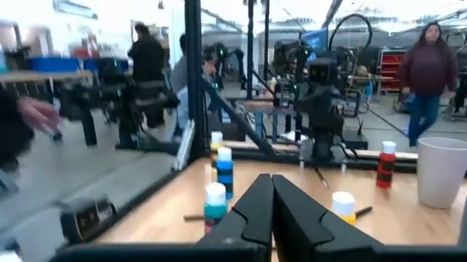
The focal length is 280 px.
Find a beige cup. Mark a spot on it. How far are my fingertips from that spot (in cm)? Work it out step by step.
Where the fingertips would meet: pixel (274, 187), depth ≈ 10.9 cm
Beige cup: pixel (446, 153), depth ≈ 48.9 cm
Ahead = object depth - fingertip depth = 48.9 - 10.9 = 38.0 cm
Right of the fingertips ≈ 34.2 cm
Down from the fingertips ≈ 0.7 cm
Total distance = √(ahead² + right² + down²) = √(38.0² + 34.2² + 0.7²) = 51.1 cm
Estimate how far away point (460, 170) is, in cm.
49.4
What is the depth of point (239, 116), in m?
0.78
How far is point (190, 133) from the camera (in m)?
0.79
